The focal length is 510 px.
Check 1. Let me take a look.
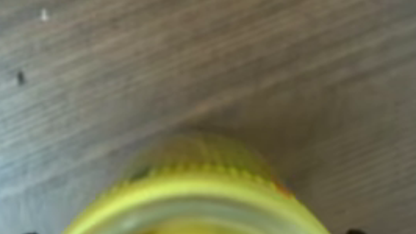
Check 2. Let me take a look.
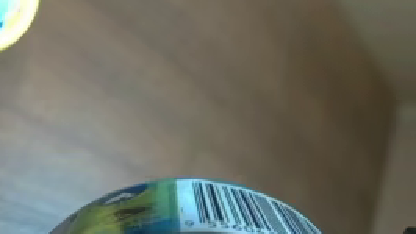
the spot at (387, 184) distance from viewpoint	37.5 in
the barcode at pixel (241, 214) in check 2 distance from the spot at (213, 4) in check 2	17.1 in
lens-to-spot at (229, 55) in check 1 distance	6.4 in
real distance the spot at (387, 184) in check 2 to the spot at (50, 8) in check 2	30.3 in
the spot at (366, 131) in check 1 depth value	6.5 in
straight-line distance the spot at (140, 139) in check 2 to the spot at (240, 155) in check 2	6.4 in
